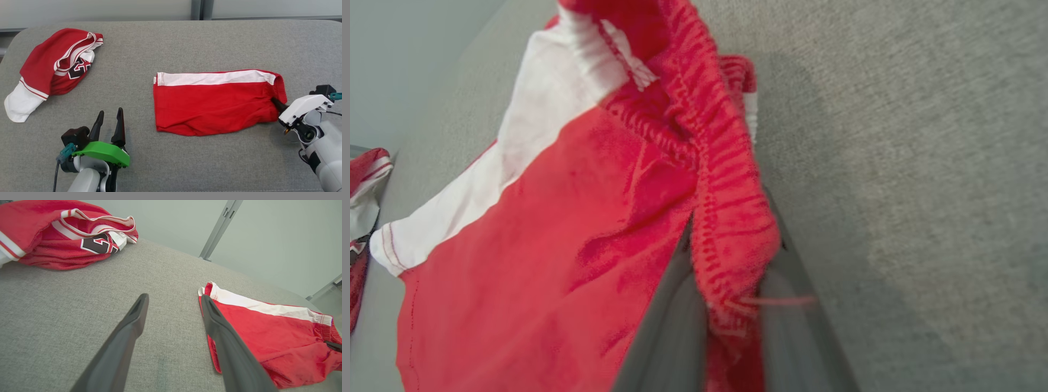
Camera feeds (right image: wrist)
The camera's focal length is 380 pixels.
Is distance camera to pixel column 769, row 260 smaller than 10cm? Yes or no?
Yes
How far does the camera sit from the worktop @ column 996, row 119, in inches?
I'd estimate 3.1in.
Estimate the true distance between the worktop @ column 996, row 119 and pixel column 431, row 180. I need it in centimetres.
It's about 36.0cm.
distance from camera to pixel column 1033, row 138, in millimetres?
Close to 74mm.
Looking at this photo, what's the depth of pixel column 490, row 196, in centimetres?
I'd say 20.6cm.
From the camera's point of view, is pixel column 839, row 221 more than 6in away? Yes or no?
No
